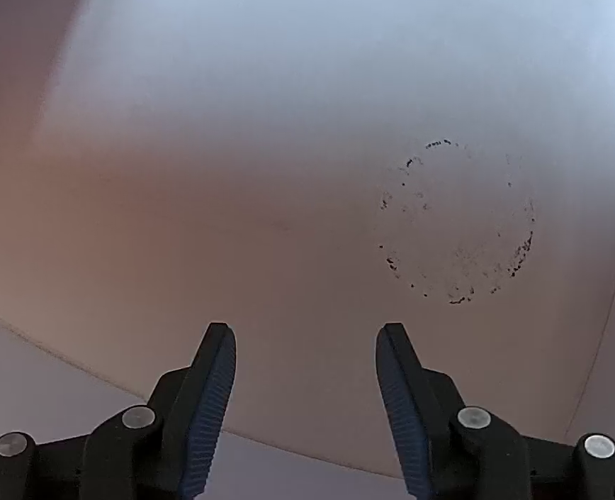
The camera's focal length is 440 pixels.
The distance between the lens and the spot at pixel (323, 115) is 174 mm.
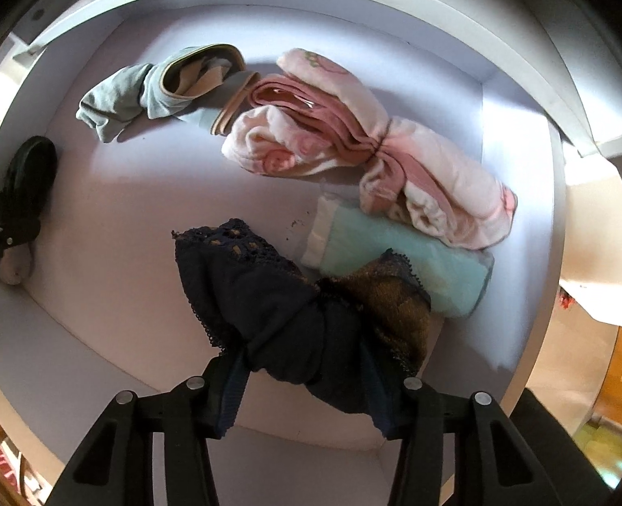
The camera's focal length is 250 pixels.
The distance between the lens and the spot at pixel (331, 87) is 143 mm.
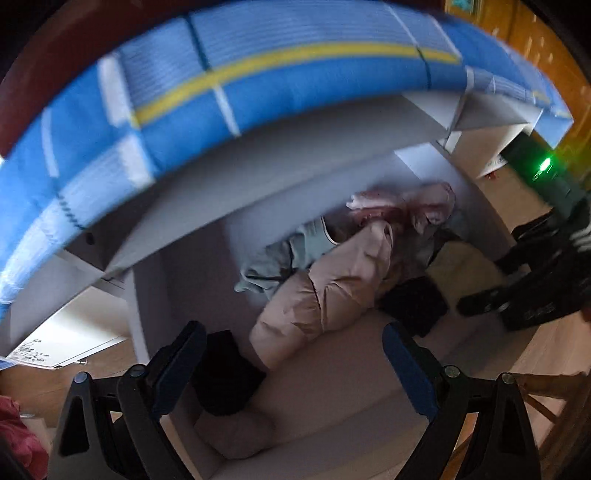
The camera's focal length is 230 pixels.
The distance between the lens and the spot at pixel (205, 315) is 263 mm.
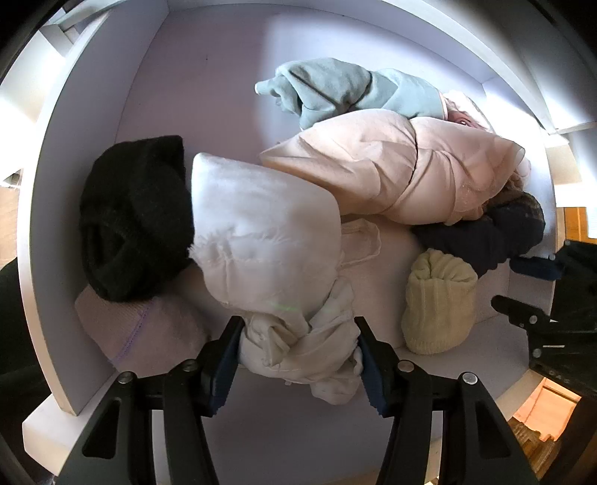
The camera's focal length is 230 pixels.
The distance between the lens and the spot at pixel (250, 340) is 92 mm.
